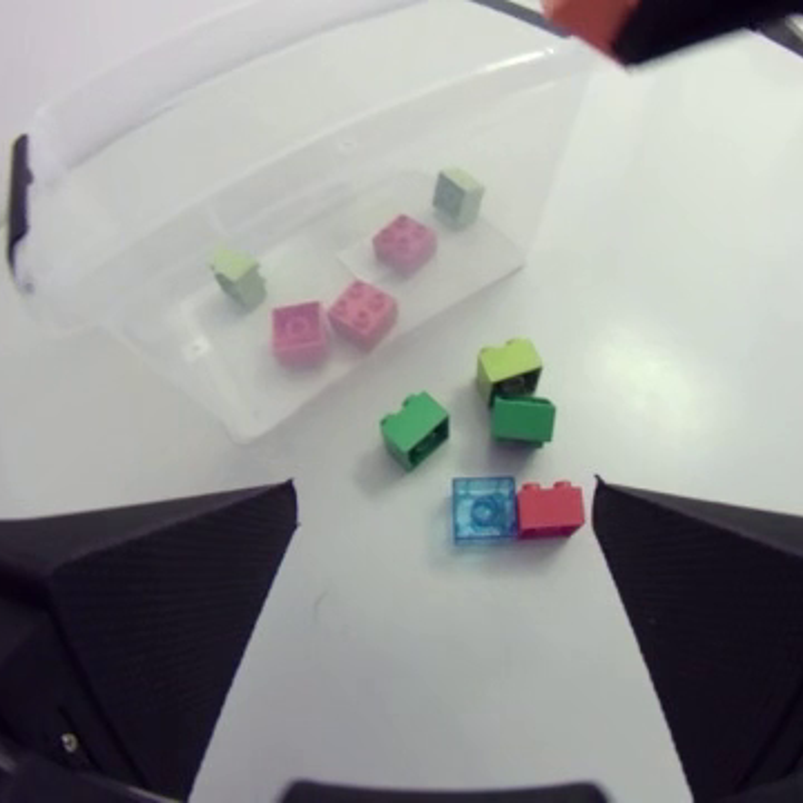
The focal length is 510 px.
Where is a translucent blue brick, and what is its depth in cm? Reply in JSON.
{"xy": [487, 516], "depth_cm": 24.1}
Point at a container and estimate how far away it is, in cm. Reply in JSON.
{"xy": [273, 134], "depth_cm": 30.0}
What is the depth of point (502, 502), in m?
0.245
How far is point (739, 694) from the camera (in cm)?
5.0
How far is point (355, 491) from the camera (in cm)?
26.8
